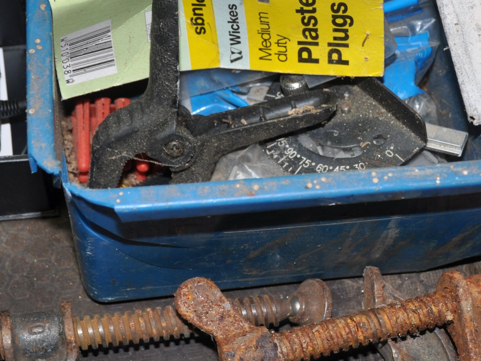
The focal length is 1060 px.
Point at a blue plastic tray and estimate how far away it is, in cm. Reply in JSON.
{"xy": [439, 194], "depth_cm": 33.8}
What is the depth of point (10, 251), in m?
0.414
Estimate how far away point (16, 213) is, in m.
0.416
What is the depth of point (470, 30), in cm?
36.3
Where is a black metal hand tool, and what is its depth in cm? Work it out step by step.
Location: (182, 128)
Opposite edges: (95, 130), (336, 101)
Size in the image = sqrt((336 - 95)**2 + (130 - 101)**2) = 243 px
Real size ~ 8.2 cm
Distance = focal length * real size / size in the image = 1060 * 8.2 / 243 = 35.8 cm
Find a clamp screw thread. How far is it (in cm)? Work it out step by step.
Location: (363, 326)
Opposite edges: (278, 349), (455, 303)
Size in the image = sqrt((455 - 278)**2 + (349 - 303)**2) = 183 px
Real size ~ 6.1 cm
Distance = focal length * real size / size in the image = 1060 * 6.1 / 183 = 35.3 cm
